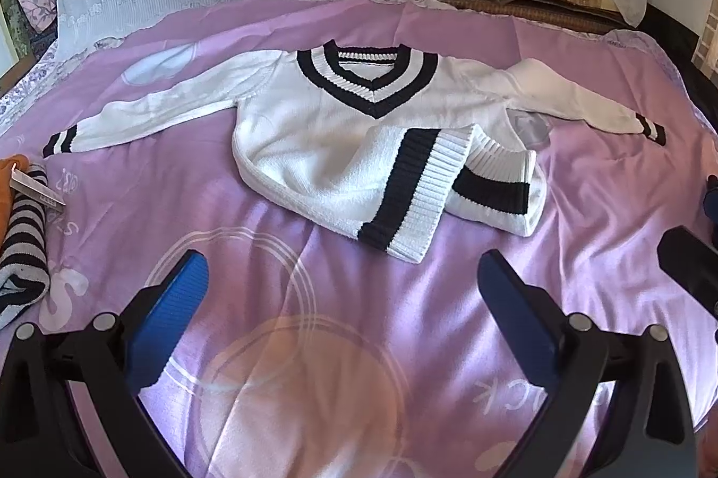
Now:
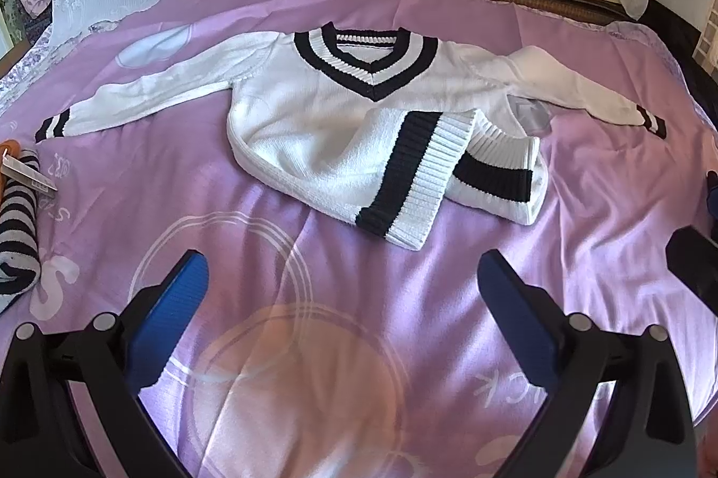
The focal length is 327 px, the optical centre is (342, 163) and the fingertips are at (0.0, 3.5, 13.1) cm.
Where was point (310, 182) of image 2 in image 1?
[313, 198]
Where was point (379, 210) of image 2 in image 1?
[380, 225]
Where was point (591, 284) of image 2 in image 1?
[590, 292]
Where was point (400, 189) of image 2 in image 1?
[400, 204]
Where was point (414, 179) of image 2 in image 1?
[414, 194]
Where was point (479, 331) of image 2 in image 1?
[479, 340]
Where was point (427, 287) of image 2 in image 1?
[427, 298]
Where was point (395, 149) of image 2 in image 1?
[396, 165]
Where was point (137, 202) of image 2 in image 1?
[145, 218]
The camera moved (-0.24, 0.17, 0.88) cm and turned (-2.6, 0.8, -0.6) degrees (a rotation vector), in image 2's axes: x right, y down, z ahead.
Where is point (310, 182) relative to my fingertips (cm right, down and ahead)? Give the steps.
In image 1: (313, 198)
Lens distortion: small
With the camera's turn undone = (313, 198) rotated by (2.6, -0.8, 0.6) degrees = (308, 183)
Shift in x = 308 − 310 = -2 px, too small to triangulate
Depth ≈ 27.3 cm
Right of the camera = (x − centre x) × depth / focal length = (310 − 342) × 27.3 / 327 = -2.7 cm
Down from the camera = (y − centre y) × depth / focal length = (182 − 163) × 27.3 / 327 = 1.6 cm
From the fingertips = (right, down, depth) − fingertips = (-2.7, 1.6, 27.3) − (0.0, 3.5, 13.1) = (-2.7, -1.9, 14.2) cm
Between the fingers? no
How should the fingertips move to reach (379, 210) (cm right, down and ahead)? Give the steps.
In image 1: (380, 225)
Lens distortion: small
With the camera's turn undone = (380, 225) rotated by (2.6, -0.8, 0.6) degrees = (375, 210)
Shift in x = 375 − 379 = -4 px, too small to triangulate
Depth ≈ 25.1 cm
Right of the camera = (x − centre x) × depth / focal length = (379 − 342) × 25.1 / 327 = 2.8 cm
Down from the camera = (y − centre y) × depth / focal length = (210 − 163) × 25.1 / 327 = 3.6 cm
From the fingertips = (right, down, depth) − fingertips = (2.8, 3.6, 25.1) − (0.0, 3.5, 13.1) = (2.8, 0.1, 12.0) cm
Between the fingers? no
